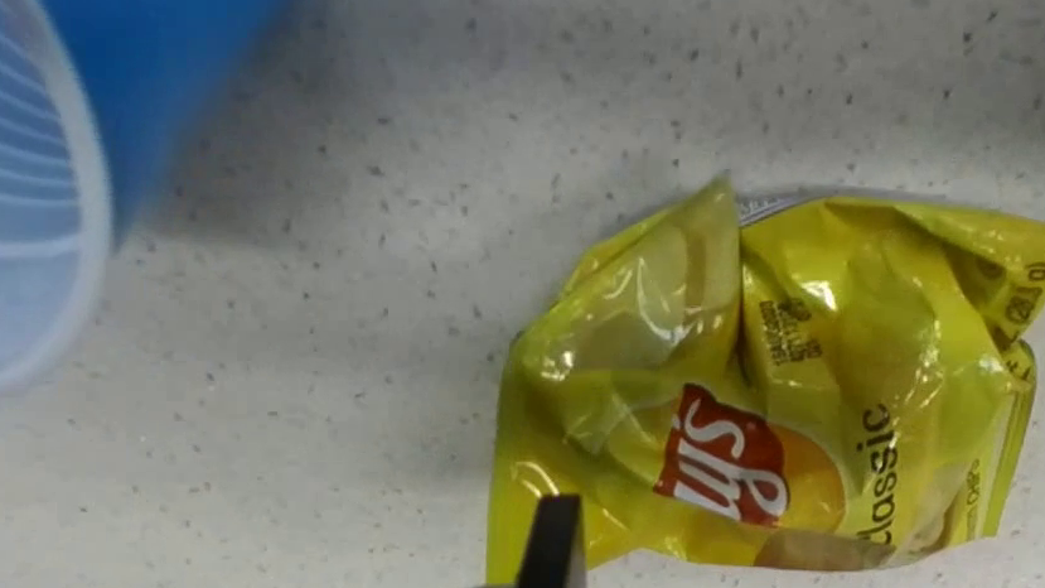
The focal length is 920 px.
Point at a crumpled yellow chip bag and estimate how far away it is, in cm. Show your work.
Position in the image: (777, 395)
Endpoints: (767, 566), (807, 198)
Apparent span = sqrt((807 - 767)**2 + (566 - 198)**2) = 370 px
Actual span ~ 9.5 cm
Distance from the camera = focal length * actual span / apparent span = 920 * 9.5 / 370 = 23.6 cm
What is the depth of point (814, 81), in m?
0.210
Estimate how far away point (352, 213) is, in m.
0.237
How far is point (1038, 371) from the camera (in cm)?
25.8
